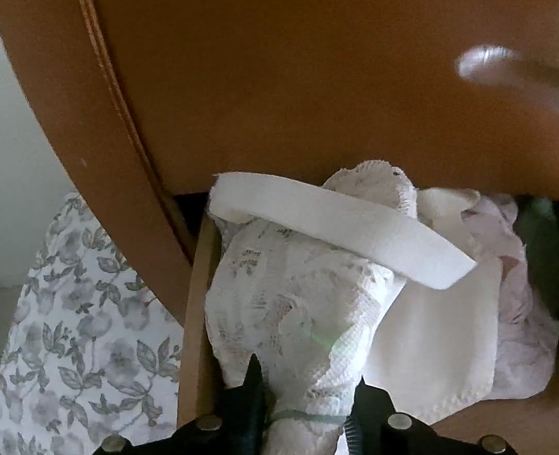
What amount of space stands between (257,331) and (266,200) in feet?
0.147

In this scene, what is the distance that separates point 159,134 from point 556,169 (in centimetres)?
21.7

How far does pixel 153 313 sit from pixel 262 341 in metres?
0.368

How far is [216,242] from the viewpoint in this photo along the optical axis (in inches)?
7.21

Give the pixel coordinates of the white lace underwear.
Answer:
[301,340]

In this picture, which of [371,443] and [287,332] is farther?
[287,332]

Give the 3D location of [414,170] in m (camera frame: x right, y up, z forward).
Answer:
(0.068, 0.031, 0.150)

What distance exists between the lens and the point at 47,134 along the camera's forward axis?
12.0 centimetres

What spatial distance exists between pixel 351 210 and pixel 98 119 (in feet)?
0.382

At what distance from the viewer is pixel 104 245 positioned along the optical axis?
0.506 m

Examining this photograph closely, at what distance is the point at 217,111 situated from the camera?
0.423 ft

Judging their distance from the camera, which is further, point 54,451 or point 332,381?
point 54,451

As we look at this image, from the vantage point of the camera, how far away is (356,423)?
0.072 m

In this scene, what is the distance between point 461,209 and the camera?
6.26 inches

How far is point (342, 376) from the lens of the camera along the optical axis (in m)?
0.079

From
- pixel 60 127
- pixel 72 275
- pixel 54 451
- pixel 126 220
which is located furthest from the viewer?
pixel 72 275

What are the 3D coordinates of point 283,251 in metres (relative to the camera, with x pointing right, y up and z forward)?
(0.001, -0.008, 0.107)

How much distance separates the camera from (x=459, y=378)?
12.8 cm
